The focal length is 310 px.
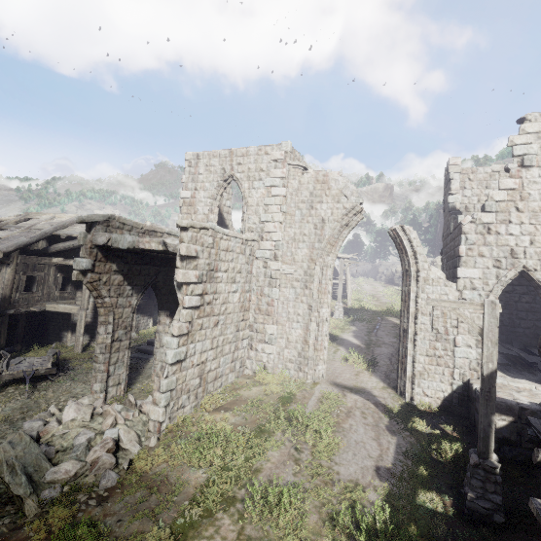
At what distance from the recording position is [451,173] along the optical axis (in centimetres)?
1509

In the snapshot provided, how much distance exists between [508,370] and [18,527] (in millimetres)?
15698

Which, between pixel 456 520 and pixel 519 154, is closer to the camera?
pixel 456 520

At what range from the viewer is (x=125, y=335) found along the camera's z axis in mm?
12189

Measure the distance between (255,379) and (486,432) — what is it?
8726 mm

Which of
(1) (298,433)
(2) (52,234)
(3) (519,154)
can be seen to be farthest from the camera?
(2) (52,234)

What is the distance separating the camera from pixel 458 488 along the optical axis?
7938 millimetres

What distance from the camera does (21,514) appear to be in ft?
22.7

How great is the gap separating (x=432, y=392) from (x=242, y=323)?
313 inches

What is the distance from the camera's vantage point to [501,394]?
9720mm

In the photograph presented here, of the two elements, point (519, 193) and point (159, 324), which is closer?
point (519, 193)

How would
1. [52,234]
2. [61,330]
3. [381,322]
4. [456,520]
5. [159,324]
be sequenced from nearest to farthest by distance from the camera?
[456,520] → [159,324] → [52,234] → [61,330] → [381,322]

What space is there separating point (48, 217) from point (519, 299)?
2882 centimetres

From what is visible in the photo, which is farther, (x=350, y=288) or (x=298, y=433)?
(x=350, y=288)

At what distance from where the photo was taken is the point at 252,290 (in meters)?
14.5

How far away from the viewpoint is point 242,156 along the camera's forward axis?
1505cm

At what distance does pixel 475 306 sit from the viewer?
24.0 feet

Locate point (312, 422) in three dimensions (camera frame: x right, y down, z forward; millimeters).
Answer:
(1306, 4633, 9757)

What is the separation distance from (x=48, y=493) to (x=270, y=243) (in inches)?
412

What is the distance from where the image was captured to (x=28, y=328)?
2061cm

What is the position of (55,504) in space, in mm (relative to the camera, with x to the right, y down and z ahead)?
(-4652, 5058, 7162)

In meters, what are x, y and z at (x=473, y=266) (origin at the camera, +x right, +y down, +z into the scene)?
(7.56, -0.19, 11.40)

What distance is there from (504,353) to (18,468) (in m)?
17.4
